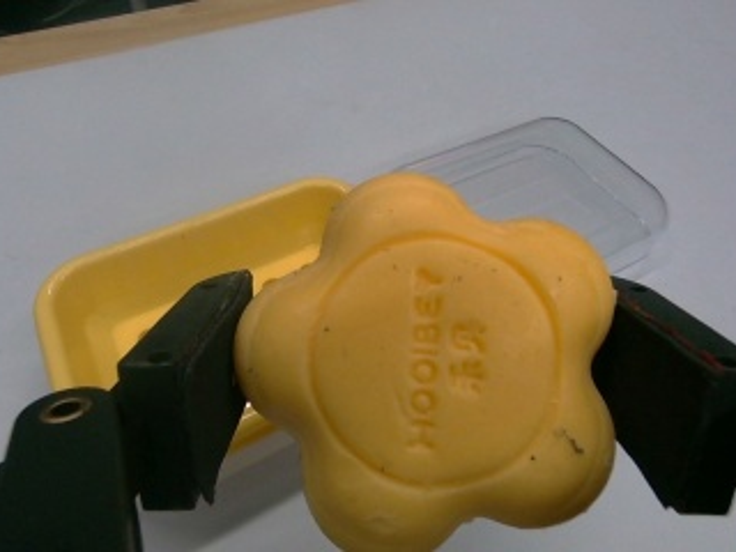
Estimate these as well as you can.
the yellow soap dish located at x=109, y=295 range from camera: 18.9 cm
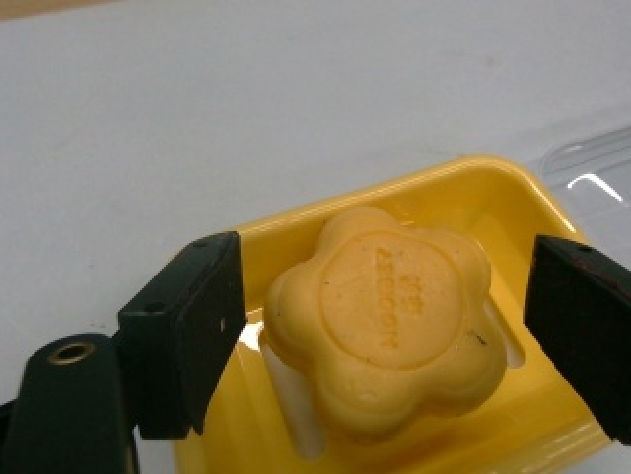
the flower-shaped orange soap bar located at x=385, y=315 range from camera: 10.5 cm
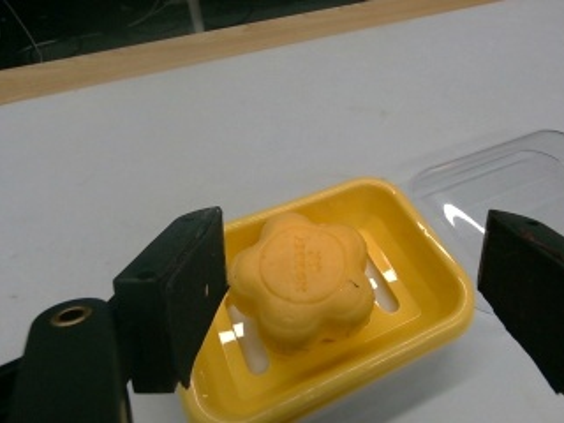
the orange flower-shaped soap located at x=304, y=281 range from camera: 15.6 cm
